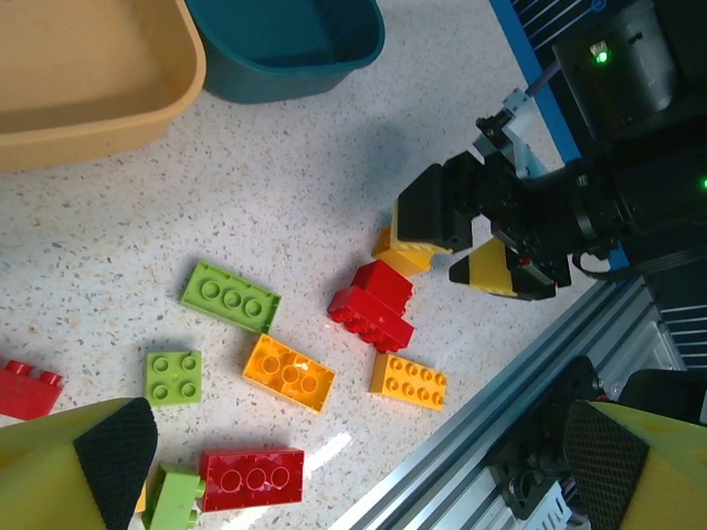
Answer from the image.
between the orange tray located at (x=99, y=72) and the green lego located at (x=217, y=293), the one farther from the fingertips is the orange tray.
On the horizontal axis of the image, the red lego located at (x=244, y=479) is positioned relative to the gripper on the left.
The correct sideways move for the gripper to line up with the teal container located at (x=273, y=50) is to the left.
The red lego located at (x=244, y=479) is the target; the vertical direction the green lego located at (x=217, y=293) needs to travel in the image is down.
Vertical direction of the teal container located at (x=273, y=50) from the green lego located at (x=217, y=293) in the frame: up
